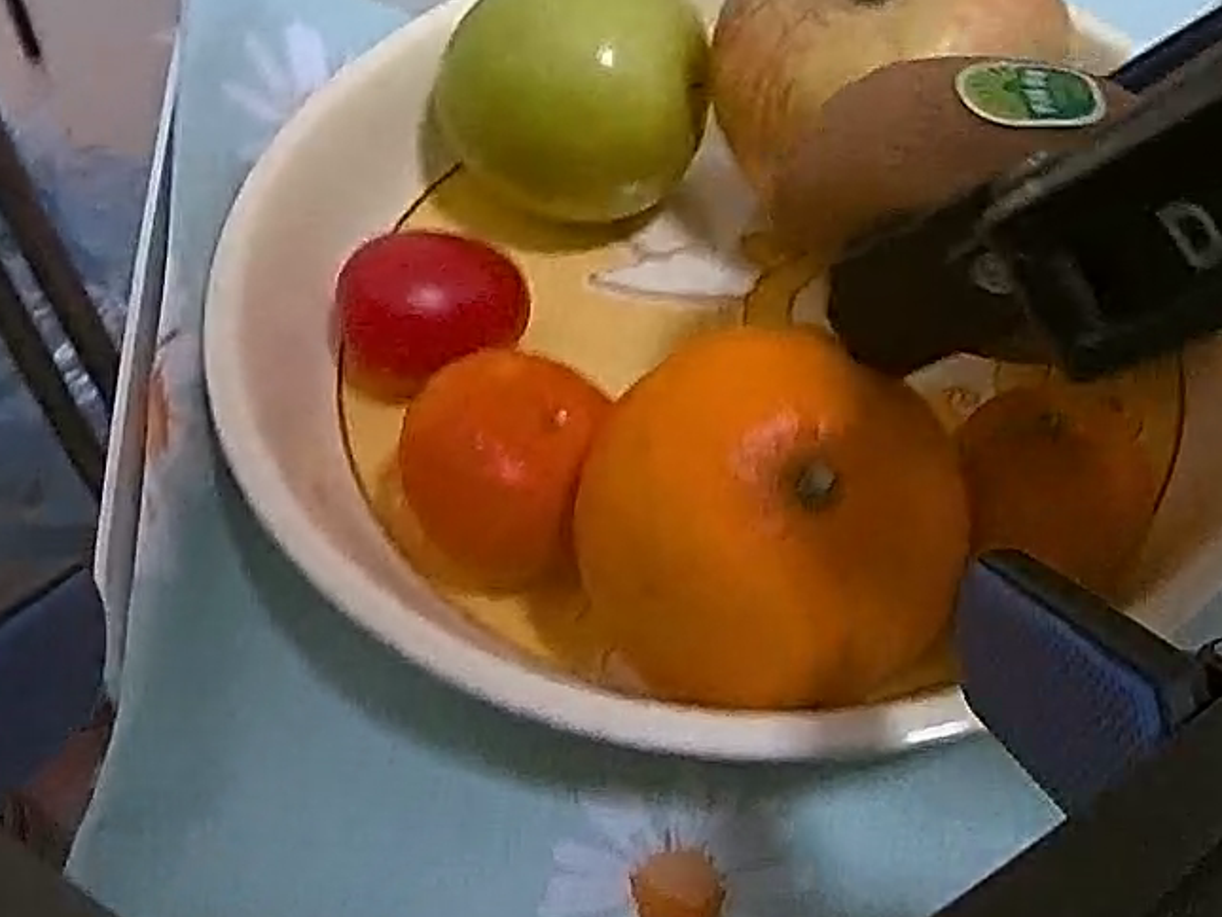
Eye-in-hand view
- Is the width of the orange near (x=773, y=508) shorter than 5 in? Answer yes or no.
= Yes.
- vertically in the picture, does the plate near (x=341, y=175) go down or up to reach the orange near (x=773, y=508)?
= down
- If the robot picked up the green apple, which horizontal direction would it need to carry it to reach the plate near (x=341, y=175)?
= left
